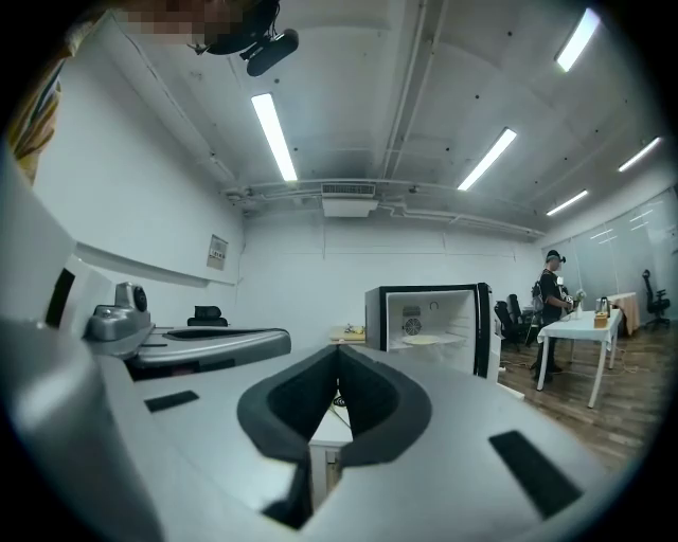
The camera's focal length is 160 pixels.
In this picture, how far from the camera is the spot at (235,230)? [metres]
2.74
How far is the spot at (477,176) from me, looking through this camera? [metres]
1.61
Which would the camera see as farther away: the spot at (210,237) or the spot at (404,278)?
spot at (404,278)
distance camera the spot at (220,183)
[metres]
2.16
